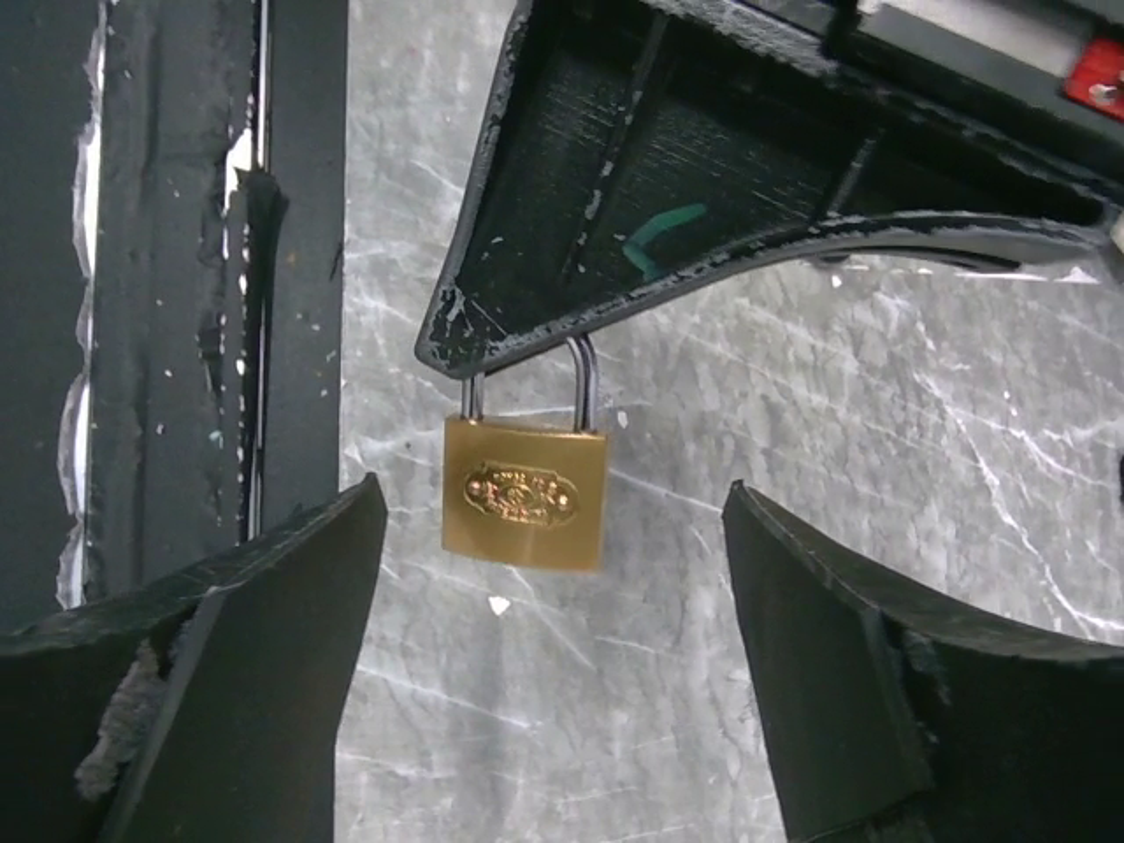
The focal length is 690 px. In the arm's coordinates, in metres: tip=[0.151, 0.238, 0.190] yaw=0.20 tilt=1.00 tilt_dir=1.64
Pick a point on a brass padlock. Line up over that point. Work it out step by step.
Brass padlock: pixel (524, 487)
Where the gripper would land: (550, 503)
Offset right in the picture ≈ -0.006 m
Offset up in the picture ≈ 0.003 m
Picture right, in the arm's axes = (cos(yaw), sin(yaw)) = (cos(0.20), sin(0.20)) = (0.980, 0.199)
Picture up, in the arm's axes = (-sin(yaw), cos(yaw)) = (-0.199, 0.980)
Move = offset right × picture right + offset up × picture up = -0.006 × (0.980, 0.199) + 0.003 × (-0.199, 0.980) = (-0.006, 0.002) m
Goal = tip + move = (0.151, 0.238) + (-0.006, 0.002) = (0.145, 0.240) m
Length of the move = √((-0.006)² + 0.002²) = 0.006 m
Lined up already (within 0.02 m)? 0.006 < 0.02, so yes
